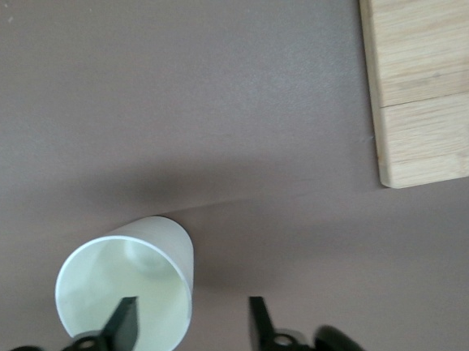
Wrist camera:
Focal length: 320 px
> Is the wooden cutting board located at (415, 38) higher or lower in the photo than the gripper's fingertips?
The wooden cutting board located at (415, 38) is higher in the photo.
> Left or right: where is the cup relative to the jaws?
Pretty sure it's left.
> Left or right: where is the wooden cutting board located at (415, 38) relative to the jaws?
Pretty sure it's right.
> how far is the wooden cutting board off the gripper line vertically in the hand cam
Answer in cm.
Nudge it 15.5 cm up.
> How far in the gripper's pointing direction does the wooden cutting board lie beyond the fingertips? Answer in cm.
5.0 cm along the approach axis.
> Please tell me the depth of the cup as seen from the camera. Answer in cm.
Roughly 24.4 cm from the viewpoint.
